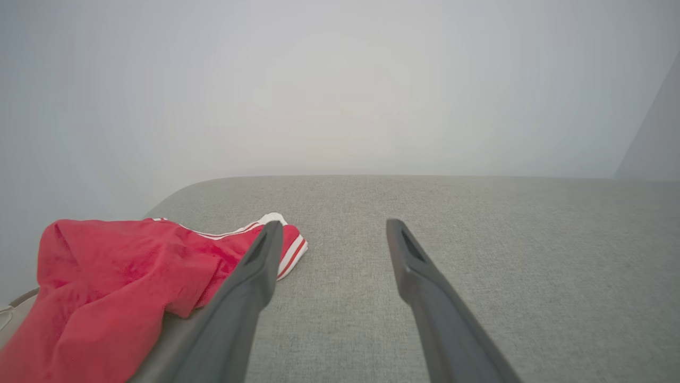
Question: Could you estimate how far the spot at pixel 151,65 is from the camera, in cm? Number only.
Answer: 47.5

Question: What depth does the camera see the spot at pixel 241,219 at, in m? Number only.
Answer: 0.359

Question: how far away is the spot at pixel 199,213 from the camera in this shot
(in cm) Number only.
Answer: 38.7

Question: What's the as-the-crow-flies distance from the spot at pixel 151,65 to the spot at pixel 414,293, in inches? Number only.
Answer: 23.6

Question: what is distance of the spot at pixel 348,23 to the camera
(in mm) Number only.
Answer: 440

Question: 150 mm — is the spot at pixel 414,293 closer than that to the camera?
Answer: yes

